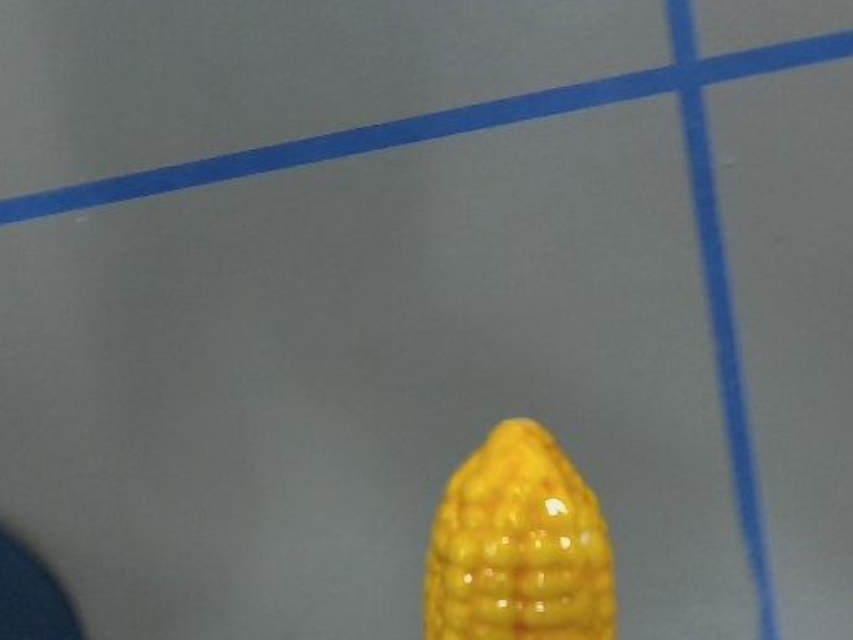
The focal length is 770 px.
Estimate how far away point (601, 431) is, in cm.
33.7
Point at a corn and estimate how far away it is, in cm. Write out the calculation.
Position in the image: (517, 587)
Edge pixels: (426, 582), (612, 582)
Span in the image = 612 - 426 = 186 px
Actual span ~ 3.4 cm
Distance from the camera = focal length * actual span / span in the image = 770 * 3.4 / 186 = 14.1 cm
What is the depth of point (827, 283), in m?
0.321
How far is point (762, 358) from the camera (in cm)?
32.8
